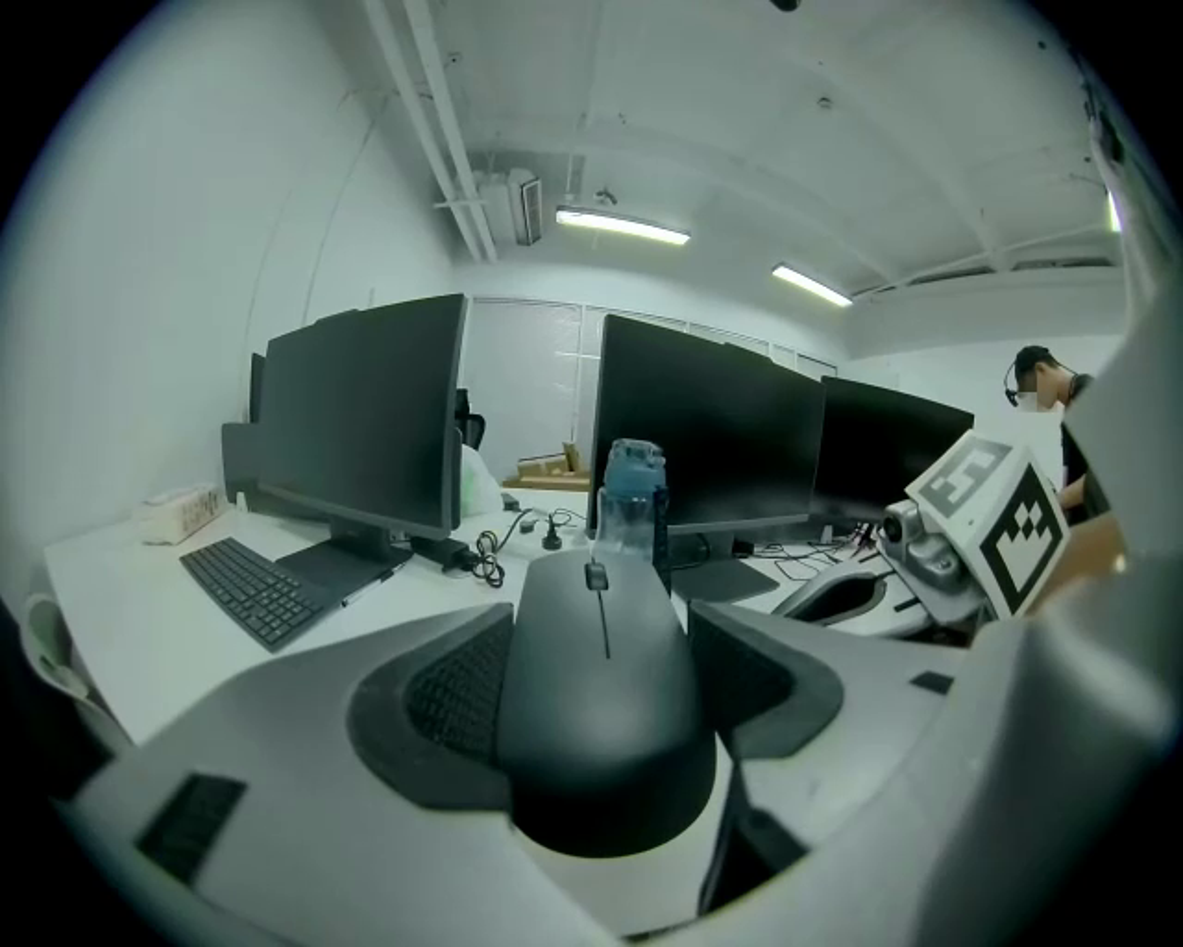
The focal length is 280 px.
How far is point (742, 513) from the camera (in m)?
0.48
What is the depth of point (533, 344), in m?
2.73
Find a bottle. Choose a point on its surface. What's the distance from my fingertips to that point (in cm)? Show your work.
Where the fingertips would meet: at (616, 597), depth: about 11.0 cm
Bottle: at (634, 474), depth: about 28.5 cm
Ahead = object depth - fingertip depth = 28.5 - 11.0 = 17.5 cm
Right of the fingertips: about 3.1 cm
Down from the fingertips: about -4.9 cm
Distance = sqrt(ahead^2 + right^2 + down^2) = sqrt(17.5^2 + 3.1^2 + (-4.9)^2) = 18.4 cm
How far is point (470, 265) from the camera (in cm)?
250.3
